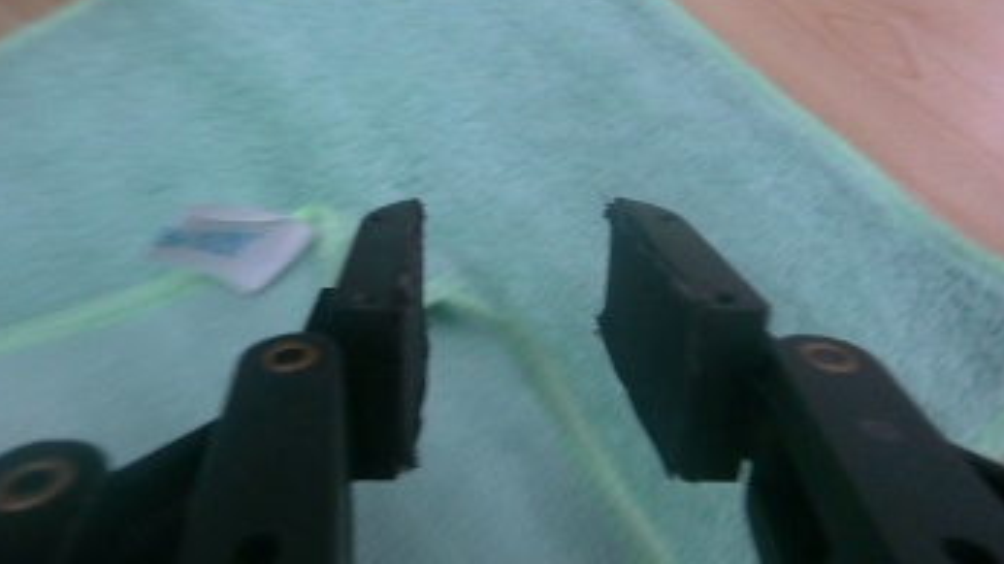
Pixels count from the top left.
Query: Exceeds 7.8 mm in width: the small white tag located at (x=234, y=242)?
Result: yes
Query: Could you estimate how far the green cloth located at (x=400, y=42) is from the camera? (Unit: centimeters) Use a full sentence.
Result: The green cloth located at (x=400, y=42) has a depth from the camera of 18.7 cm.
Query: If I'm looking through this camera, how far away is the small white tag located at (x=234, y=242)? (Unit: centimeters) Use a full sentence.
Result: In camera coordinates, the small white tag located at (x=234, y=242) has a depth of 16.1 cm.
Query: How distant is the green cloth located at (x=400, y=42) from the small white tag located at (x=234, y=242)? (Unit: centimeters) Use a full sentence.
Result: The direct distance between the small white tag located at (x=234, y=242) and the green cloth located at (x=400, y=42) works out to 7.5 cm.
